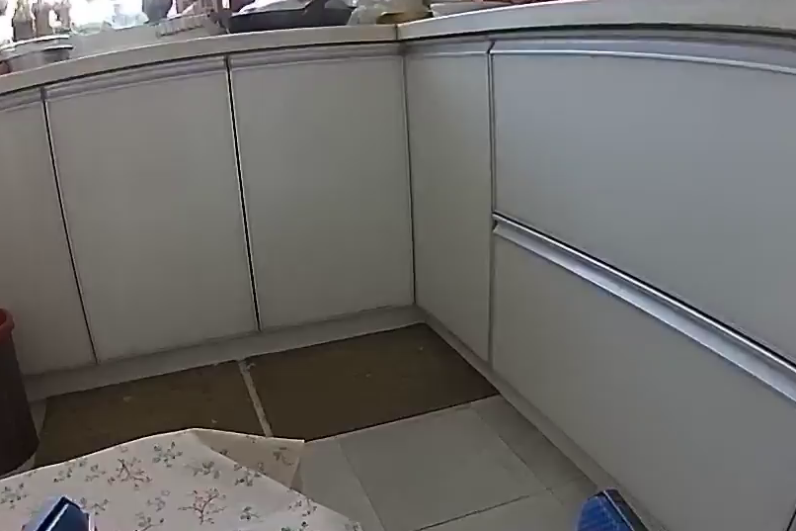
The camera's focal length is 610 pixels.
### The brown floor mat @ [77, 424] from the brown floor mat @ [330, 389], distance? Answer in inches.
23.0 inches.

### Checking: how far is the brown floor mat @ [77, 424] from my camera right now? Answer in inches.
50.7 inches.

